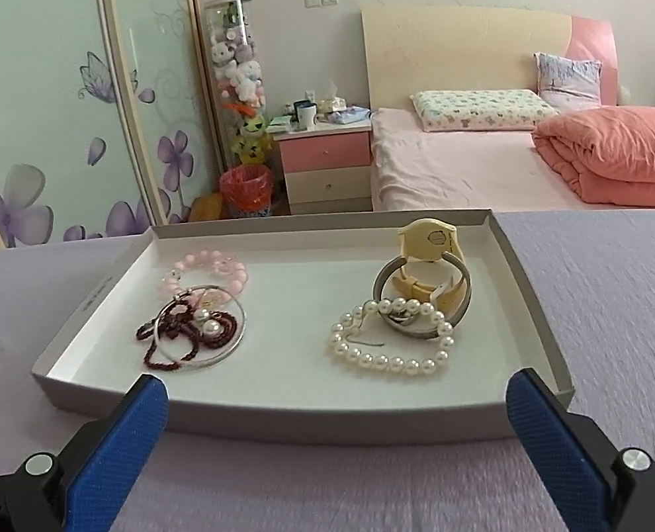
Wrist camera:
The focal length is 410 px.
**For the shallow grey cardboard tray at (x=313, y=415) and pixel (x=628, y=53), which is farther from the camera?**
Pixel (x=628, y=53)

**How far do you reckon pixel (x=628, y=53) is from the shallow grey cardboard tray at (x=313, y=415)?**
About 2.761 m

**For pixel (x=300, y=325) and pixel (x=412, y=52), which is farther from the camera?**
Pixel (x=412, y=52)

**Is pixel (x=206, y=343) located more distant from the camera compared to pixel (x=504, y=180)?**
No

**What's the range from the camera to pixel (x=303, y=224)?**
About 0.367 m

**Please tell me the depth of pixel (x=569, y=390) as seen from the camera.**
About 0.166 m

